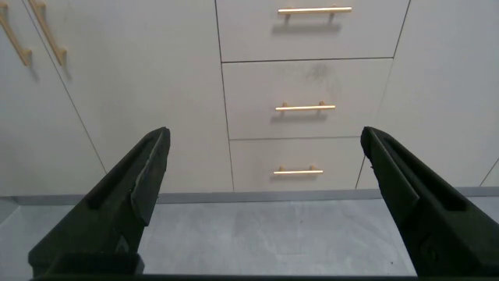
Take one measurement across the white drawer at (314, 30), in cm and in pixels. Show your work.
Physical size: about 40.5 cm
Edges: (219, 30), (400, 30)
Size in the image = 400 - 219 = 181 px
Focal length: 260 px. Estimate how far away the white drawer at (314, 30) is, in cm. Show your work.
Depth = focal length * physical size / size in the image = 260 * 40.5 / 181 = 58.2 cm
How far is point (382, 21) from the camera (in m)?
0.554
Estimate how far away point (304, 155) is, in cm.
79.2
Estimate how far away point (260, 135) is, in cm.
74.3
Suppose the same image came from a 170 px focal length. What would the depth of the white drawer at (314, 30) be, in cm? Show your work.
Depth = focal length * physical size / size in the image = 170 * 40.5 / 181 = 38.0 cm
